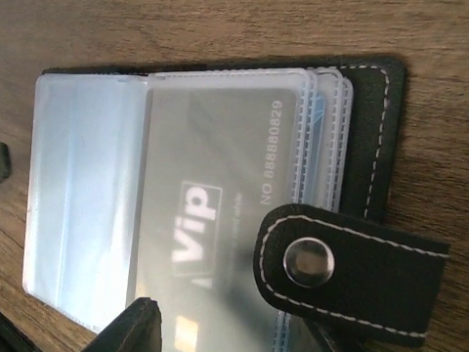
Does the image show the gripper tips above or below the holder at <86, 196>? below
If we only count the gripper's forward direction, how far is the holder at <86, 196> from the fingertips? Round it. 6 cm
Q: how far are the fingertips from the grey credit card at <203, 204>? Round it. 3 cm
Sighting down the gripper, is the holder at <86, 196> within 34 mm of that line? no
